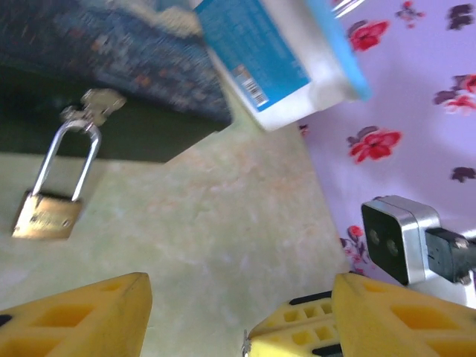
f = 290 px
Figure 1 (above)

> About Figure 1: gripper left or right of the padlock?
right
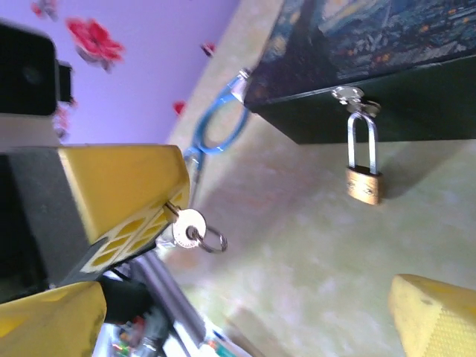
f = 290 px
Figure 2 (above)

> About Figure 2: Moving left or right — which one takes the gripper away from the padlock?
left
